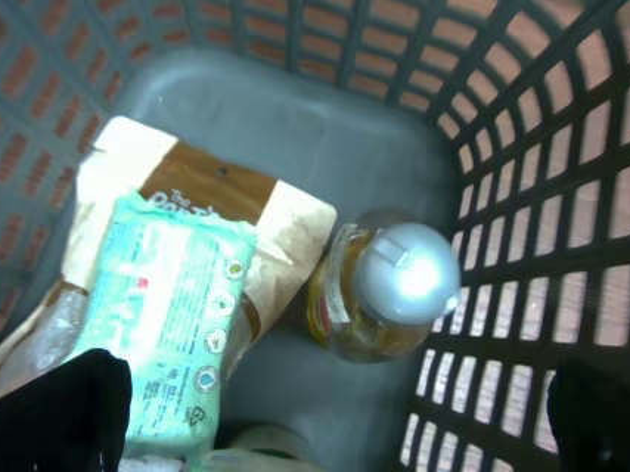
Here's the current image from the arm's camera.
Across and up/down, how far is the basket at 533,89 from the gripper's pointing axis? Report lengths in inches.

3.9 right / 0.8 up

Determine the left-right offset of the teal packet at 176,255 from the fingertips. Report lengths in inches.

3.2 left

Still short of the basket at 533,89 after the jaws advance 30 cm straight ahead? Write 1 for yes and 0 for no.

0

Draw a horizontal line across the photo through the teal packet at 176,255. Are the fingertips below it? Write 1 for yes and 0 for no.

1

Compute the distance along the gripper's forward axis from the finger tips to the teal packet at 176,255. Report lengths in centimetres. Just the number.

14.2

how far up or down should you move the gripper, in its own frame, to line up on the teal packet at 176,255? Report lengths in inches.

2.4 down

